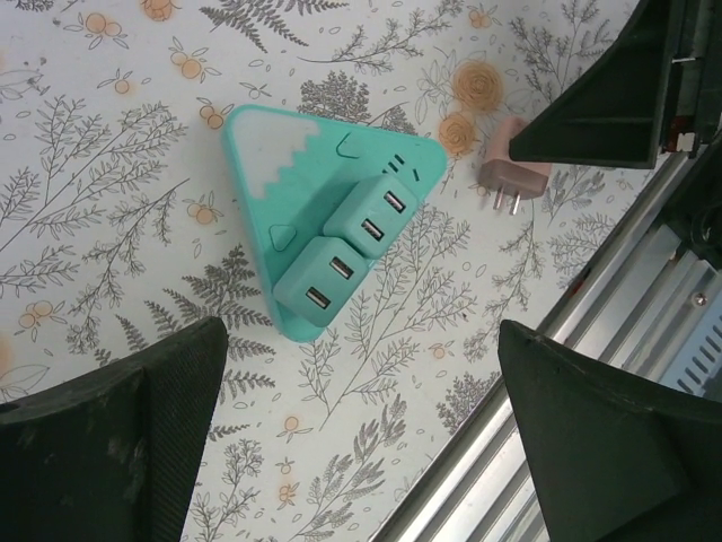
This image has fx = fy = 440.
[INFO] end effector to the teal socket at x=322, y=279 axial (mm): 48
[INFO] gripper advance to level with the plug at x=375, y=213 (mm): 77
[INFO] TCP lateral offset to the teal socket at x=322, y=279 (mm; count left as positive): 18
[INFO] the plug at x=375, y=213 sideways correction (mm; use signs: + is left): -7
